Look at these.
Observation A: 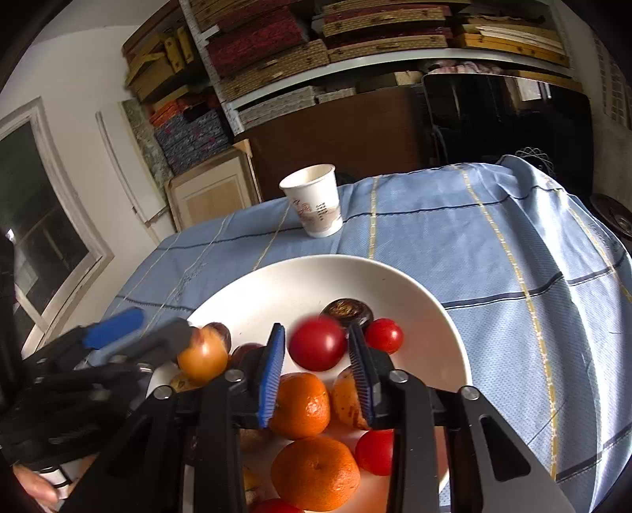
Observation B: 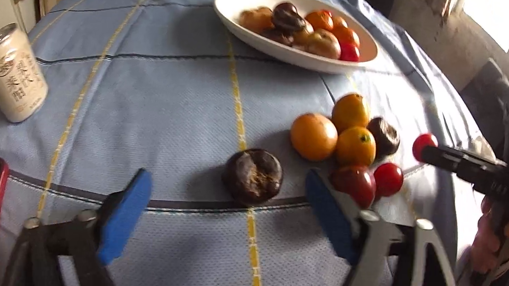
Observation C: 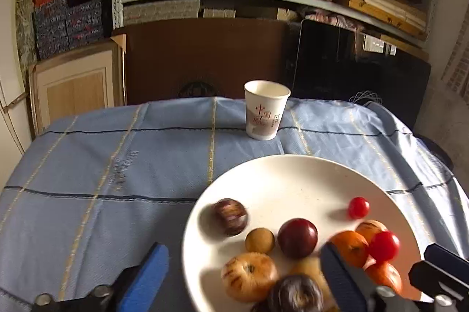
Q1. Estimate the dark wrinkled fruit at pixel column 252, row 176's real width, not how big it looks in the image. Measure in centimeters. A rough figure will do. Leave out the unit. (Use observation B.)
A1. 4

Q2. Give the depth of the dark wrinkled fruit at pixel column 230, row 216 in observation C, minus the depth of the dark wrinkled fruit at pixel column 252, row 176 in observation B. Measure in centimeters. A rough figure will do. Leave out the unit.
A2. 8

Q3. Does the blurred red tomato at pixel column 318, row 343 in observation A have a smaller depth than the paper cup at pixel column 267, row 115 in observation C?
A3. Yes

